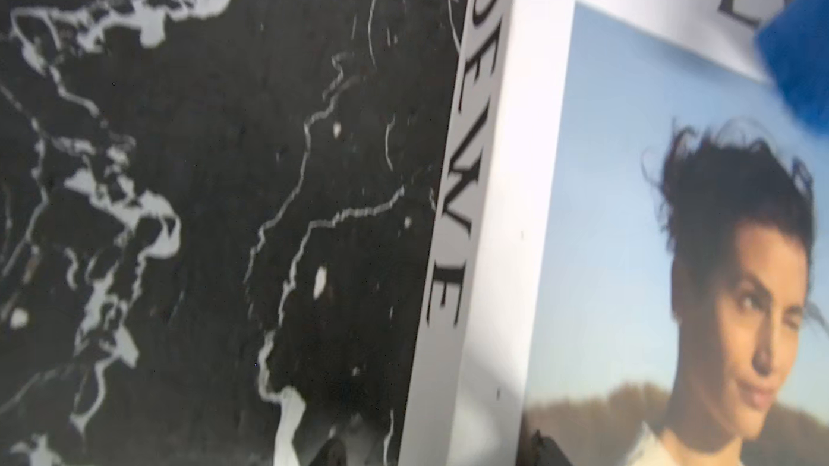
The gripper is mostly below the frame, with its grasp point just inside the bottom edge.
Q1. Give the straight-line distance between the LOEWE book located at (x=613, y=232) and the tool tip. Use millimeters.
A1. 68 millimetres

